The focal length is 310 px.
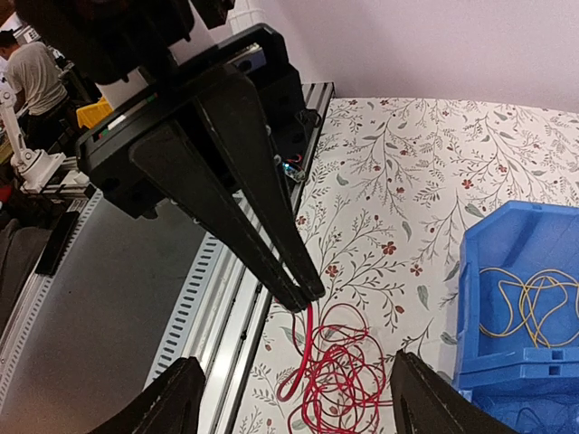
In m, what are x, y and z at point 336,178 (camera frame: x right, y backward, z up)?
(0.071, -0.467, 0.056)

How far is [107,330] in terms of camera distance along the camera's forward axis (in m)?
0.39

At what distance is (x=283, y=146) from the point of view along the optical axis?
0.15 meters

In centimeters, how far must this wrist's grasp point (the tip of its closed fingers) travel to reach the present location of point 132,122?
10.6

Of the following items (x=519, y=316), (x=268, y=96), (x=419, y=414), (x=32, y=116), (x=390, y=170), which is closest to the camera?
(x=419, y=414)

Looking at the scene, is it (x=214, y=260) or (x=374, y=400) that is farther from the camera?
(x=214, y=260)

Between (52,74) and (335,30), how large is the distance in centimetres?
263.1

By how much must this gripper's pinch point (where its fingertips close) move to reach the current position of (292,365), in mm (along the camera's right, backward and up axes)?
(1, -220, -114)

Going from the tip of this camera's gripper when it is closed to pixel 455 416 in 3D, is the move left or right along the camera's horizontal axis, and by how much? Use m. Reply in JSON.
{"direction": "right", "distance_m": 0.037}

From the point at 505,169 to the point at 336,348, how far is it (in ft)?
1.21

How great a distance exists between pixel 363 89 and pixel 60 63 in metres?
3.17

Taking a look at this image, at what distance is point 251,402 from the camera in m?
0.29

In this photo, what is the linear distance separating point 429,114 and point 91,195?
747mm

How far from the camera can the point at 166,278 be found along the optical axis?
42.5cm

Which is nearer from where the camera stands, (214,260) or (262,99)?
(262,99)

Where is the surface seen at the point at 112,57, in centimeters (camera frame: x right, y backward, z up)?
(-4.8, -6.6, 4.2)

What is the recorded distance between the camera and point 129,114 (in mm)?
104

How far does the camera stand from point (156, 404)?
0.06 meters

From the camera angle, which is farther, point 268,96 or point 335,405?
point 335,405

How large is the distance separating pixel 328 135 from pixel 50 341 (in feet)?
2.07

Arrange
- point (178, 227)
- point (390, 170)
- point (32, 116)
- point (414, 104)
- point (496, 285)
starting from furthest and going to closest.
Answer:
point (32, 116) → point (414, 104) → point (178, 227) → point (390, 170) → point (496, 285)

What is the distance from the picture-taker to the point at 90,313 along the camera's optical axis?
16.39 inches

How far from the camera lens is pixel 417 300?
12.70 inches

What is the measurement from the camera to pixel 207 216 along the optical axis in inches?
3.78

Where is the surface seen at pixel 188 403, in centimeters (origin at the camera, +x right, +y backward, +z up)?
(-3.1, -7.9, -5.8)

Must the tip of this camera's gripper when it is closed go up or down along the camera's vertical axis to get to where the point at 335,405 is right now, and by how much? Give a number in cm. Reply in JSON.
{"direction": "down", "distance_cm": 14.4}

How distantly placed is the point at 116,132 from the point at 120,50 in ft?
0.14
